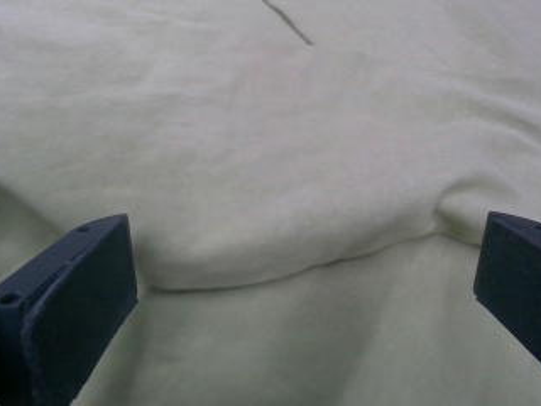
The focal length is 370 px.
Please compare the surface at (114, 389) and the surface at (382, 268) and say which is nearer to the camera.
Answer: the surface at (114, 389)
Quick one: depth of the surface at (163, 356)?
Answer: 105mm
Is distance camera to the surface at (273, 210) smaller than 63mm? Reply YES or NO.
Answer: NO
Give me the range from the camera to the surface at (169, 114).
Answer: 143mm
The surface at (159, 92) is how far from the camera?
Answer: 147mm
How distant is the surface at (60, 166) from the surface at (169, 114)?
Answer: 44mm
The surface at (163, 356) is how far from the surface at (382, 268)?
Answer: 77mm
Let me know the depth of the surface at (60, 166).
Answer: 121mm
